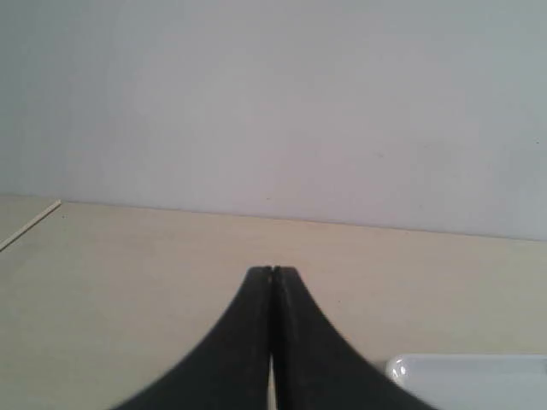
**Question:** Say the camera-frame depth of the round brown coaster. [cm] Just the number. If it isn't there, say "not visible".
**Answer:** not visible

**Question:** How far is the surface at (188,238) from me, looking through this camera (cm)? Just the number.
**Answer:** 65.0

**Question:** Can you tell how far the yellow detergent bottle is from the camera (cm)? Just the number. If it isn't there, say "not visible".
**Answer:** not visible

